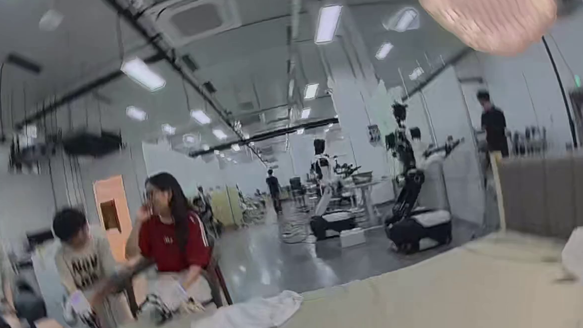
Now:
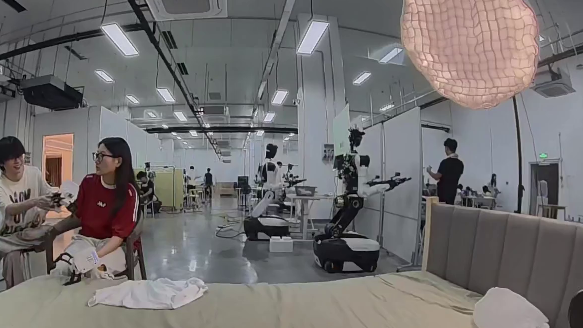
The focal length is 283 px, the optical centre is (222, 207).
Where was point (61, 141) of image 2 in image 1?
[110, 185]
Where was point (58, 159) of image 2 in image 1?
[111, 202]
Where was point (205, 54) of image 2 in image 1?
[227, 67]
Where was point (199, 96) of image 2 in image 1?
[233, 110]
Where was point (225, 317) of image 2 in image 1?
[331, 324]
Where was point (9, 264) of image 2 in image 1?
[94, 316]
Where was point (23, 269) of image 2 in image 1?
[107, 317]
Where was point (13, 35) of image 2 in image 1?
[38, 95]
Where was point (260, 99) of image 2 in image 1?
[292, 98]
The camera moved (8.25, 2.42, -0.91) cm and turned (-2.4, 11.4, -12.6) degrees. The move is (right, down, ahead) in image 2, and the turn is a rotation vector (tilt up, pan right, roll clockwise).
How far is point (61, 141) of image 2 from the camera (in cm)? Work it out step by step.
In image 1: (110, 185)
Lens distortion: too large to triangulate
Estimated depth: about 688.5 cm
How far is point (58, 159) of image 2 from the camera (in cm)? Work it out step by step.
In image 1: (111, 202)
Lens distortion: too large to triangulate
Estimated depth: about 694.5 cm
